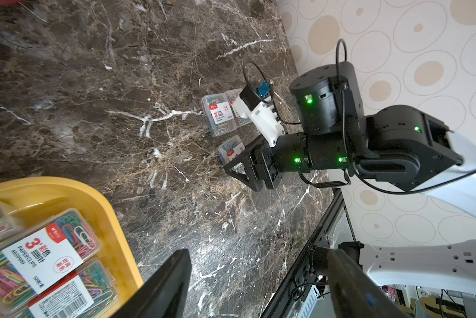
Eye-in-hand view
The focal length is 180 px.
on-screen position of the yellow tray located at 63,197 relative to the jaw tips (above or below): above
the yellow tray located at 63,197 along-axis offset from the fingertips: 8.4 centimeters
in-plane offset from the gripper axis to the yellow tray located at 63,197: 19.6 centimeters left; 3.1 centimeters down
